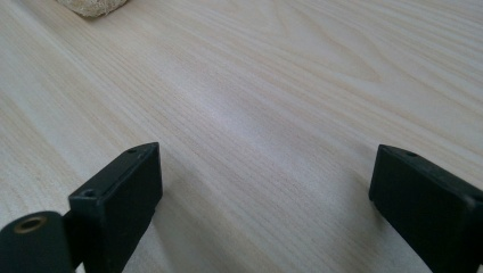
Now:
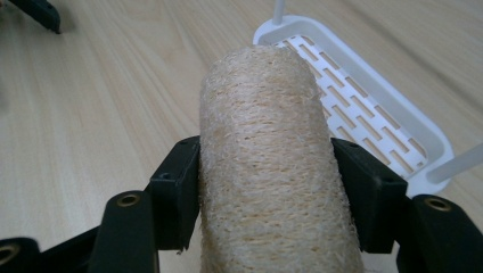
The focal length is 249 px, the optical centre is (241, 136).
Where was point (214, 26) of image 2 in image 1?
out of view
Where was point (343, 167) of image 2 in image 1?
on the gripper
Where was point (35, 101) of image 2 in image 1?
out of view
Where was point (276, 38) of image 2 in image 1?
out of view
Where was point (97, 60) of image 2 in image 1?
out of view
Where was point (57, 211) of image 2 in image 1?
out of view
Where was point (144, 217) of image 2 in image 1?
on the gripper
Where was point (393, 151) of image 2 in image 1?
out of view
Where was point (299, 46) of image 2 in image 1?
out of view
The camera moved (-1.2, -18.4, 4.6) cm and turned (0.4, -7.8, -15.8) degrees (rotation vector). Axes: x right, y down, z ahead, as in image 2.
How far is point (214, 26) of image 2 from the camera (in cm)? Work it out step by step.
Match in image 1: out of view, so can't triangulate
Estimated depth ≈ 22.4 cm
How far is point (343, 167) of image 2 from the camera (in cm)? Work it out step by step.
Match in image 1: it moves with the camera, so can't triangulate
Estimated depth ≈ 8.3 cm
